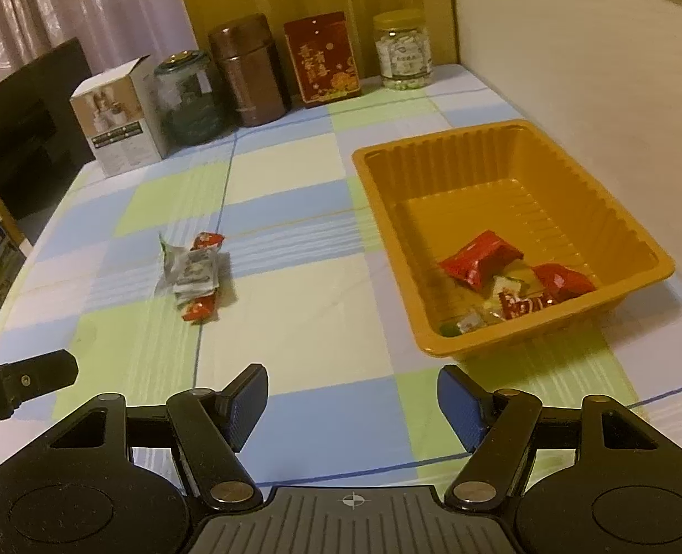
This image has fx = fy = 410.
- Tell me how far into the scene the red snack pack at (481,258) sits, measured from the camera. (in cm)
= 33
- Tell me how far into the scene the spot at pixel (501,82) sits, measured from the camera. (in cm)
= 61
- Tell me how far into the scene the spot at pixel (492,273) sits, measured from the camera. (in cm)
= 35
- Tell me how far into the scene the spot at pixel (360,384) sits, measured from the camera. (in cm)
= 31
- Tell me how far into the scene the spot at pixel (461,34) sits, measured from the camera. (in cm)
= 70
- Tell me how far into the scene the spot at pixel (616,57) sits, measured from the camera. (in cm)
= 31
